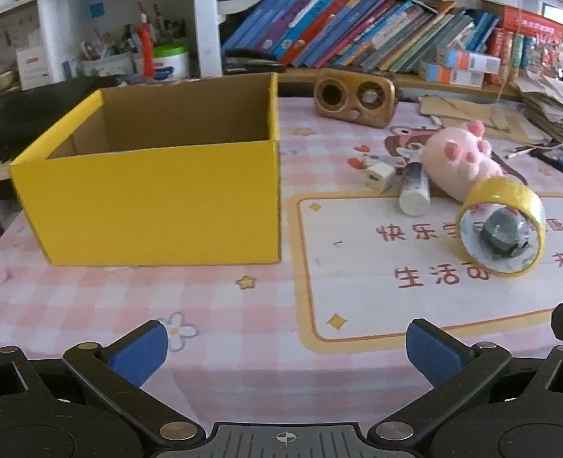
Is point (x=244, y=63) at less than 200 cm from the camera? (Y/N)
Y

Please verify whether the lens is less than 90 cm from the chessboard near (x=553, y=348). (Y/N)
no chessboard visible

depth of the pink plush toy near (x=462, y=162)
35.9 cm

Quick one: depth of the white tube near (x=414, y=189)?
36.7 cm

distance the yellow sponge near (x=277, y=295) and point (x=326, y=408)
yellow sponge not found

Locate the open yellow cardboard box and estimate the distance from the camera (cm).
(x=154, y=199), 28.0 cm

